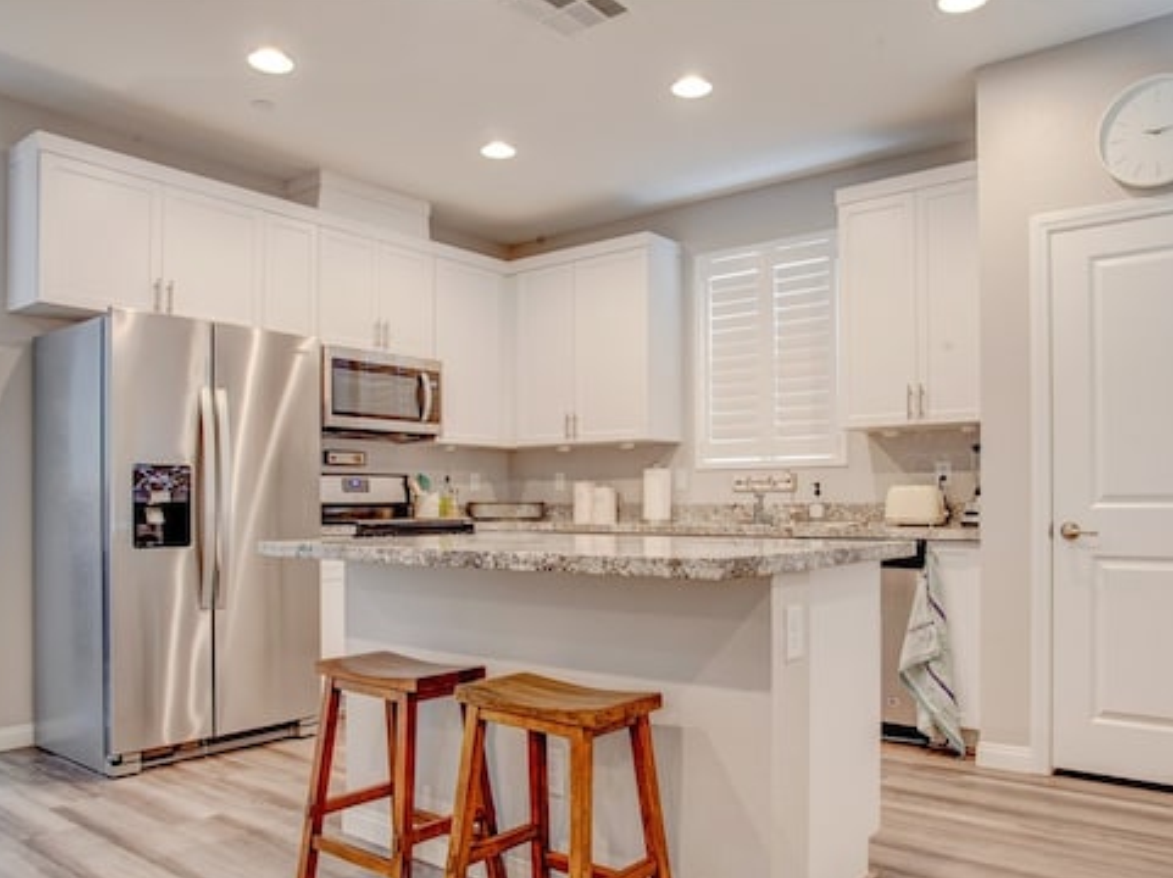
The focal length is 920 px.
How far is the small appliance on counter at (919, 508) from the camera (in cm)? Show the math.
Opposite edges: (884, 506), (946, 506)
Real span ≈ 28.9 cm
Apparent span = 946 - 884 = 62 px
Depth = focal length * real span / apparent span = 920 * 28.9 / 62 = 428.8 cm
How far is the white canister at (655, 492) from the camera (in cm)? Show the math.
Opposite edges: (657, 467), (657, 524)
Real span ≈ 33.3 cm
Apparent span = 524 - 467 = 57 px
Depth = focal length * real span / apparent span = 920 * 33.3 / 57 = 537.5 cm
